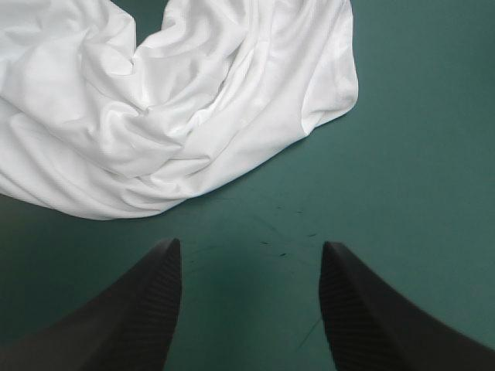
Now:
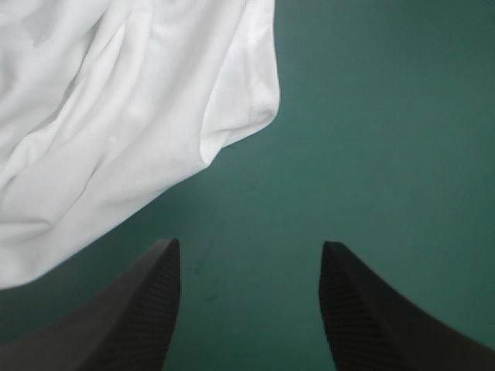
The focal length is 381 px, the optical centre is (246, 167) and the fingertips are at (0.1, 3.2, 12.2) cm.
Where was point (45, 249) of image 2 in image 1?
[206, 177]
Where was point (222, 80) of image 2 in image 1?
[315, 81]
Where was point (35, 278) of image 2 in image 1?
[200, 194]
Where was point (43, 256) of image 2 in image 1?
[205, 181]
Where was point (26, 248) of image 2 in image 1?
[195, 177]
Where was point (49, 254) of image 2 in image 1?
[208, 180]
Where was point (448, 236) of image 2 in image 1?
out of view
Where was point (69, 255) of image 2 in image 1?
[219, 184]
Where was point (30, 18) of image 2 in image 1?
[203, 44]
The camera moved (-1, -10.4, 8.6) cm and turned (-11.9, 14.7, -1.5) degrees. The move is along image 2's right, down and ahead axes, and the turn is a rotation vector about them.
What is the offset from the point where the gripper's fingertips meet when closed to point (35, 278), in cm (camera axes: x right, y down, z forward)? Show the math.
Match in image 1: (200, 194)
Lens distortion: small
Corrected for the turn = (200, 194) rotated by (11.9, -14.7, 1.5) degrees = (94, 111)
Disparity in y = 111 - 278 = -167 px
Pixels from centre = 111 - 167 = -56 px
Depth = (focal length * move down - pixels from centre * move ahead) / disparity = (381 * (-10.4) - (-56) * 8.6) / (-167) = (-3962.4 - (-481.6)) / (-167) = -3480.8 / (-167) = 20.8 cm
Right of the camera = (x - centre x) * depth / focal length = (35 - 246) * 20.8 / 381 = -11.5 cm
Down from the camera = (y - centre y) * depth / focal length = (278 - 167) * 20.8 / 381 = 6.1 cm
From the fingertips = (right, down, depth) - fingertips = (-11.5, 6.1, 20.8) - (0.1, 3.2, 12.2) = (-11.6, 2.9, 8.6) cm
Between the fingers? no
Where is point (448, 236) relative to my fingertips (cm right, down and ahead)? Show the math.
Match in image 1: out of view, so can't triangulate
Depth ~ 32.6 cm
Right of the camera ~ 17.0 cm
Down from the camera ~ 5.9 cm
From the fingertips = (right, down, depth) - fingertips = (17.0, 5.9, 32.6) - (0.1, 3.2, 12.2) = (16.9, 2.7, 20.4) cm
Between the fingers? no
